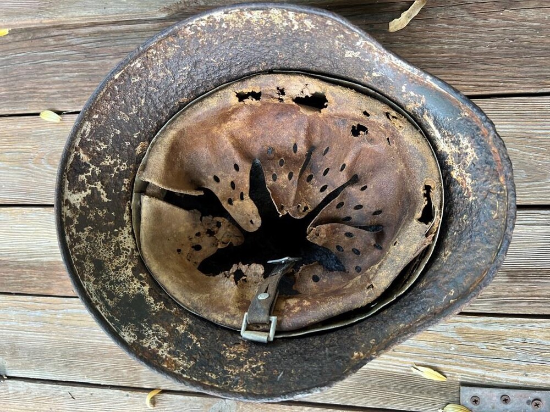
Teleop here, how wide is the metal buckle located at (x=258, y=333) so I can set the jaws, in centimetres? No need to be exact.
About 2 centimetres.
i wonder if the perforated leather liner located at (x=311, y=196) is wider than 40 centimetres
no
